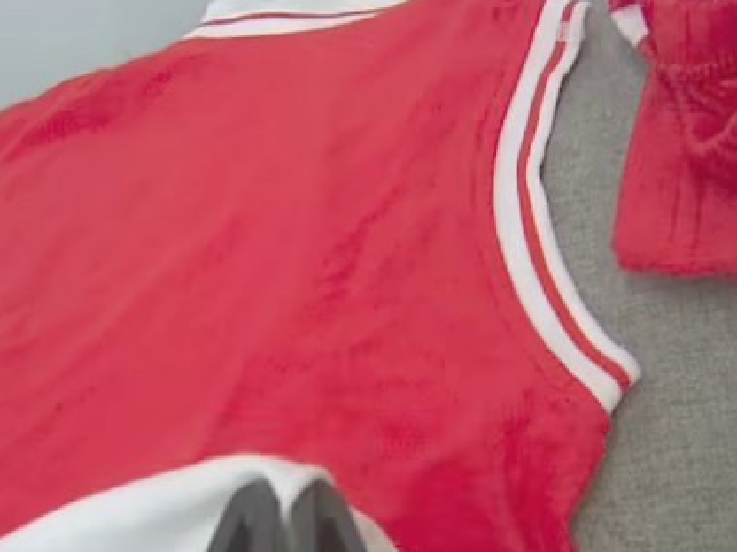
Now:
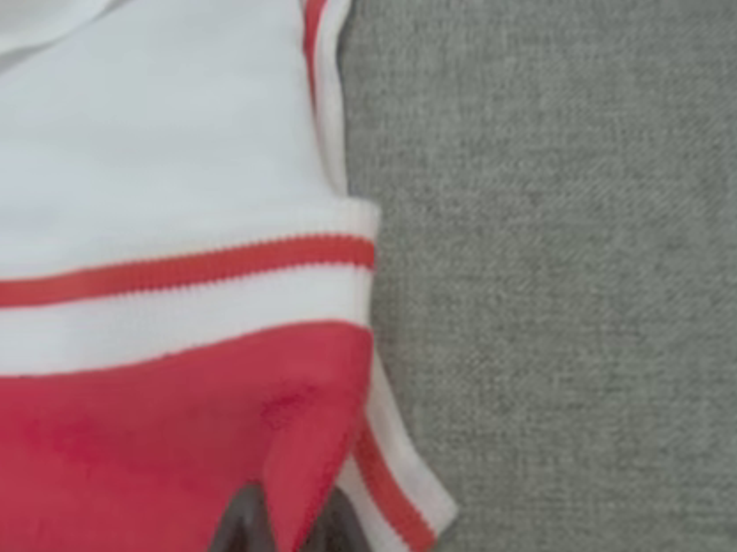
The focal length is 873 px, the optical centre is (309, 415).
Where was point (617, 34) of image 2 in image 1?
out of view
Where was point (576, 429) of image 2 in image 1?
out of view
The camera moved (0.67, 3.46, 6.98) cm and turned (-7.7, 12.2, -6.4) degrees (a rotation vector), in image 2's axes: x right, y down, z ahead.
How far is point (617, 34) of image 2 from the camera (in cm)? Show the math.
Match in image 1: out of view, so can't triangulate
Depth by eye ≈ 12.9 cm
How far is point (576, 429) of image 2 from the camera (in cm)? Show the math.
Match in image 1: out of view, so can't triangulate
Depth by eye ≈ 10.9 cm
